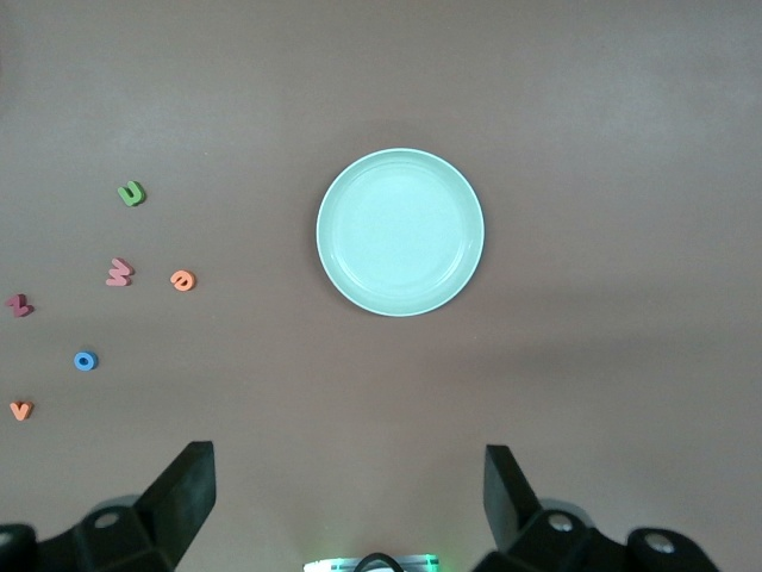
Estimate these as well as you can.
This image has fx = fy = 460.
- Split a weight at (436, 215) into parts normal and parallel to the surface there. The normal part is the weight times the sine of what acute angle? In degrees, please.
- around 87°
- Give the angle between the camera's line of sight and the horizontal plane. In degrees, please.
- around 78°
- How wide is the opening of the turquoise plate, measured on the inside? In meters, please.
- around 0.19 m
